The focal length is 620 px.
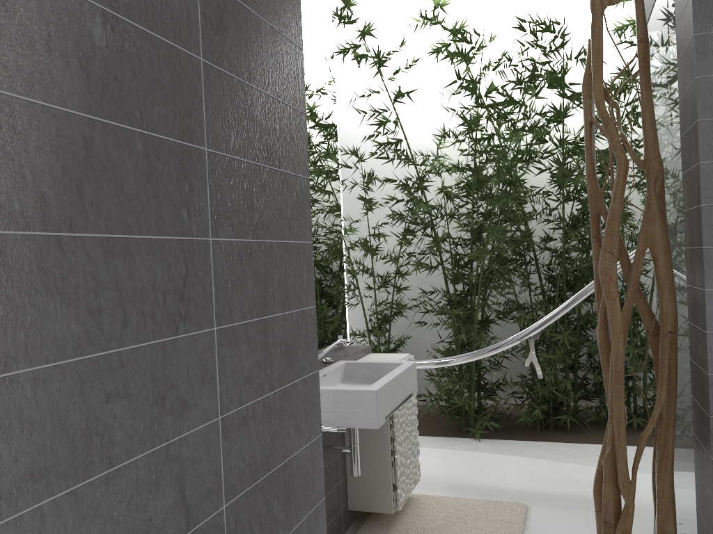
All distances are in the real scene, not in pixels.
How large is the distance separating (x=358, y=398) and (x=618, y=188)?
1194mm

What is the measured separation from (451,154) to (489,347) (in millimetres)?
2965

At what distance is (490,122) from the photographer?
243 inches

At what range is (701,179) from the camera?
1.93m

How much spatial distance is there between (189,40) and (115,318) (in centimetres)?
42

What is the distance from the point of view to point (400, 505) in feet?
10.0

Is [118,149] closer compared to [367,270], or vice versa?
[118,149]

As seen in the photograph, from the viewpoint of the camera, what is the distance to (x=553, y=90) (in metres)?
5.97

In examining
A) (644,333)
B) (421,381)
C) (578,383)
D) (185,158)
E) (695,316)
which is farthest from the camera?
(421,381)

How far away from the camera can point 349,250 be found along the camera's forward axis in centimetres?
624

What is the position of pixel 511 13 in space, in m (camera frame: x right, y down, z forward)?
(1.52, -2.50, 6.08)

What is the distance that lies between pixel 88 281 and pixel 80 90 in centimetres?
21

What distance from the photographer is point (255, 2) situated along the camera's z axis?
3.55ft

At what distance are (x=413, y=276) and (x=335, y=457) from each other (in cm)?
367

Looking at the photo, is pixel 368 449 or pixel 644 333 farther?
pixel 644 333

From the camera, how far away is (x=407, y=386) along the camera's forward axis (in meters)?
2.76

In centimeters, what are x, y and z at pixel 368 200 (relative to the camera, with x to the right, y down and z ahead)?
(11, -59, 550)

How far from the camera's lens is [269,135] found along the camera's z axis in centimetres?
111

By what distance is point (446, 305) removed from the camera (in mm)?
5891

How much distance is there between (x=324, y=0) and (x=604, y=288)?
2290 millimetres

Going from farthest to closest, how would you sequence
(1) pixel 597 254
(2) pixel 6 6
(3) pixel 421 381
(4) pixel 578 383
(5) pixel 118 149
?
1. (3) pixel 421 381
2. (4) pixel 578 383
3. (1) pixel 597 254
4. (5) pixel 118 149
5. (2) pixel 6 6

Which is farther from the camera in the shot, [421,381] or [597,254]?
[421,381]

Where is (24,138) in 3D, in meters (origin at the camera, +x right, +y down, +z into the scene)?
(-0.33, -0.13, 0.61)
